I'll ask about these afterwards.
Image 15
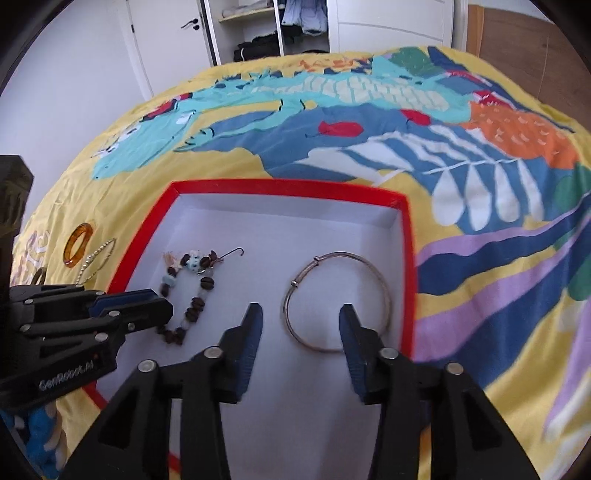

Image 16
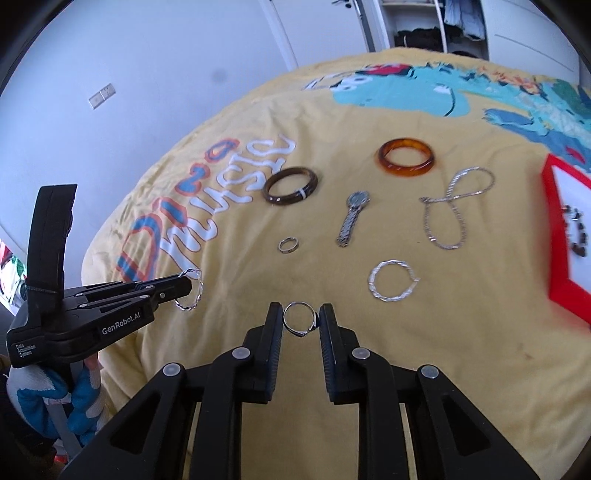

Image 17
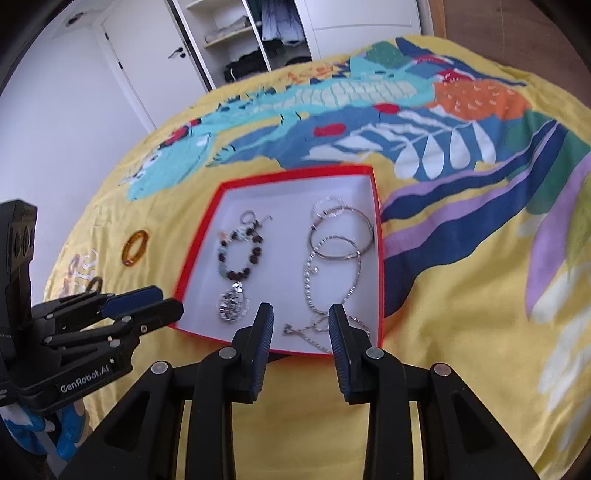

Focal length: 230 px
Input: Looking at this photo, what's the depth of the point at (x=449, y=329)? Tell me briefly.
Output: Estimated at 15 cm.
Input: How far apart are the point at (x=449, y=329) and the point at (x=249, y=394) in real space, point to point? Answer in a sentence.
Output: They're about 16 cm apart.
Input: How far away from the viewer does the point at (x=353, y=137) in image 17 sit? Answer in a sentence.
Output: That's 31 cm.
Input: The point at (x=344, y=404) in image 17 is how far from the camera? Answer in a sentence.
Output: Its depth is about 15 cm.
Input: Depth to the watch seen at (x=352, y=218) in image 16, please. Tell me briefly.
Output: Maybe 23 cm.
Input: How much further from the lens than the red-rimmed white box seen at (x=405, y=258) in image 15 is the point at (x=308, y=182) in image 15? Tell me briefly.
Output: 3 cm behind.
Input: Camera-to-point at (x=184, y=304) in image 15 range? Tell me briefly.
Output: About 16 cm from the camera.
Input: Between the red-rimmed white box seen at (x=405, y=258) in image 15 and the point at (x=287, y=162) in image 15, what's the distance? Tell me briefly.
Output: approx 16 cm
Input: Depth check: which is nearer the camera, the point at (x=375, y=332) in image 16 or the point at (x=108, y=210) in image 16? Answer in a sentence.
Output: I'd say the point at (x=375, y=332) in image 16.
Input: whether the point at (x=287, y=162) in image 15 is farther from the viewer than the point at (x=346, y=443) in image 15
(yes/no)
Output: Yes
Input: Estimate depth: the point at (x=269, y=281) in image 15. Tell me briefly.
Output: Estimated at 16 cm.
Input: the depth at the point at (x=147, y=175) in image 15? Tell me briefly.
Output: Roughly 27 cm from the viewpoint.
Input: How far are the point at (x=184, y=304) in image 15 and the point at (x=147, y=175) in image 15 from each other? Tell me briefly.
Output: approx 24 cm
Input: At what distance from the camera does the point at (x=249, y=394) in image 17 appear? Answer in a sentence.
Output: The point at (x=249, y=394) in image 17 sits about 6 cm away.
